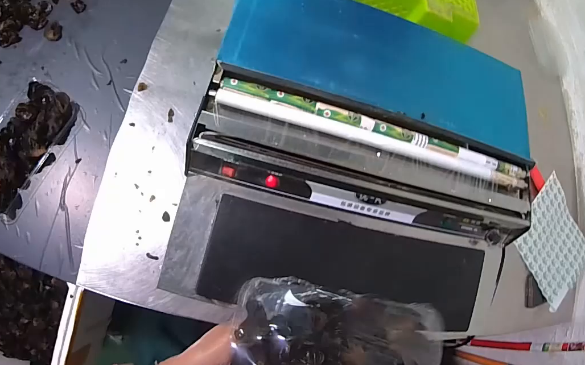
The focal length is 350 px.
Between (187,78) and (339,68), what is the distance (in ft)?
0.887

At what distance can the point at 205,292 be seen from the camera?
0.387 metres

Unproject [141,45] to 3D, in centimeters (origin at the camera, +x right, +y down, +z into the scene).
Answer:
(-26.7, -24.0, 54.5)

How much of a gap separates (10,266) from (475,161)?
1.059m

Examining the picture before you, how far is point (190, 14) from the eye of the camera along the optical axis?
578mm

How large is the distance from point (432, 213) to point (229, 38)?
354 mm

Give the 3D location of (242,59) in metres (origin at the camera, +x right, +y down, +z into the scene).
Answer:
(-0.059, -0.146, 0.393)

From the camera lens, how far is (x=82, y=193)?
1.528 feet

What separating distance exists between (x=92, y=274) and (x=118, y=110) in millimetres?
268

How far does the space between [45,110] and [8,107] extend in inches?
3.73

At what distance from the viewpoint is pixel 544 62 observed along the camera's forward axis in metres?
0.773

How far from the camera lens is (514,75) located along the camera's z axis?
1.657 ft

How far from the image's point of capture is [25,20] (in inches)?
19.22

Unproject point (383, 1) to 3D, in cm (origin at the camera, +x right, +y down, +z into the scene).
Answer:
(16.0, -29.7, 51.7)

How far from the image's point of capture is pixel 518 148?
0.460 metres

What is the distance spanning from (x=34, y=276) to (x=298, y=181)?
80.4 cm

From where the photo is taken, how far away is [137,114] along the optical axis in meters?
0.518

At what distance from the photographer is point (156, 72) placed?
54.1 centimetres
